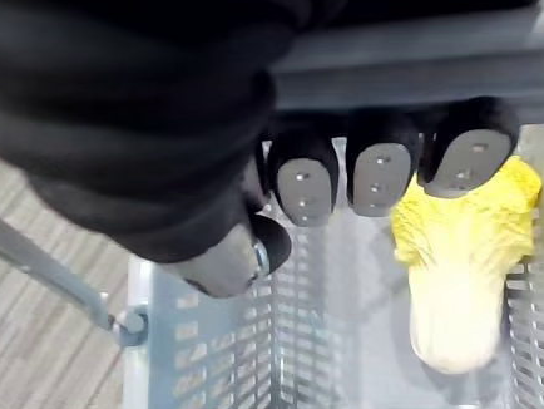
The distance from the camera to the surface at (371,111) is 0.083 meters.
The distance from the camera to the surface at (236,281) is 0.101 meters.
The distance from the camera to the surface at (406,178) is 0.092 meters.
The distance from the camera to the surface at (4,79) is 0.047 meters.
